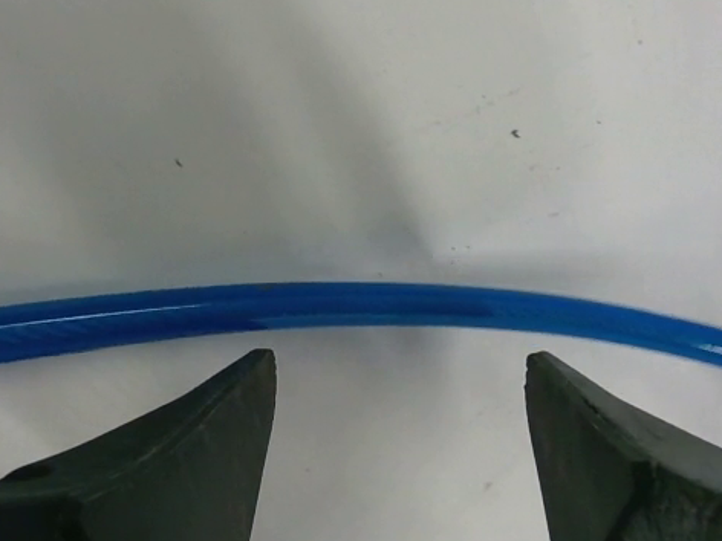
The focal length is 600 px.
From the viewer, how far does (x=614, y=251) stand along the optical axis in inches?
8.79

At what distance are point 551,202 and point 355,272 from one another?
0.240 ft

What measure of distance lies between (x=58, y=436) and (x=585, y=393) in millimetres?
123

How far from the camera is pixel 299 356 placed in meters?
0.173

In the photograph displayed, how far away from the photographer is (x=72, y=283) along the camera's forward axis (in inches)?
5.29

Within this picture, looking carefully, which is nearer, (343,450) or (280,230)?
(280,230)

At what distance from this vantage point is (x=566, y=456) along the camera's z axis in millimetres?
108

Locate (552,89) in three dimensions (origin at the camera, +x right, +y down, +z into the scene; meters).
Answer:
(0.057, -0.054, 0.175)

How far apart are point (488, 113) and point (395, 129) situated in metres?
0.030

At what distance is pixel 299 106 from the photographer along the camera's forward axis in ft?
0.464

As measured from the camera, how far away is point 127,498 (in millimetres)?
72

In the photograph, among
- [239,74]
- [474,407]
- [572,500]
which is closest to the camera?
[572,500]

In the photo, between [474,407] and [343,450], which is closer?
[343,450]

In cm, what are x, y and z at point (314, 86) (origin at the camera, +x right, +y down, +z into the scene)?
(-1.1, -4.3, 14.1)

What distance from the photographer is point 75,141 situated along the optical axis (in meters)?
0.123

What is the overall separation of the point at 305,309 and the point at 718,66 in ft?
0.560

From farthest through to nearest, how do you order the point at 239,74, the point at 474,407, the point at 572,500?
the point at 474,407 > the point at 239,74 > the point at 572,500

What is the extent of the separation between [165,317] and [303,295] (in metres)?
0.036

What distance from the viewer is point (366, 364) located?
187 mm

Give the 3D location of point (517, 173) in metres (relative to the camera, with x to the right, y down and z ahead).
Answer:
(0.048, -0.030, 0.182)

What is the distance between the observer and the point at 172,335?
147 millimetres

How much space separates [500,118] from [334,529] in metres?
0.153

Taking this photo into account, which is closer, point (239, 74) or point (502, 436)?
point (239, 74)
